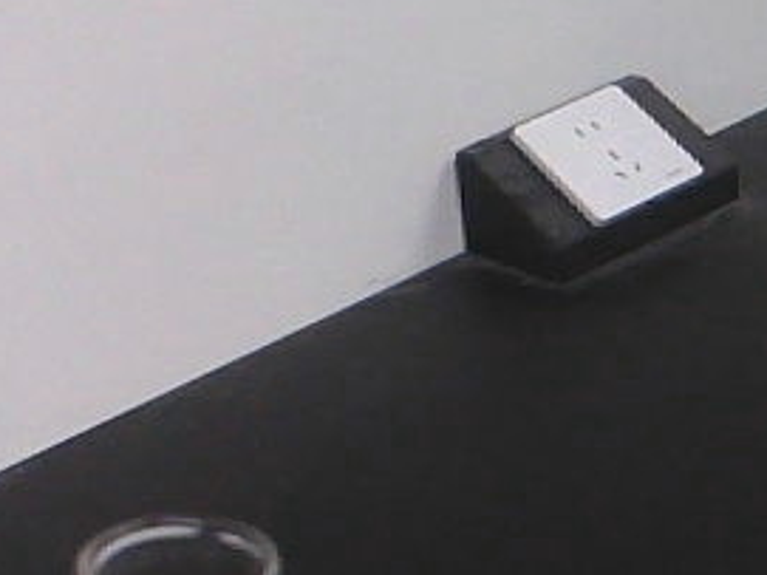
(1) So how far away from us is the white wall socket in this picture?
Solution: approximately 85.6 cm
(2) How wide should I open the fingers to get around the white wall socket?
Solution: approximately 8.4 cm
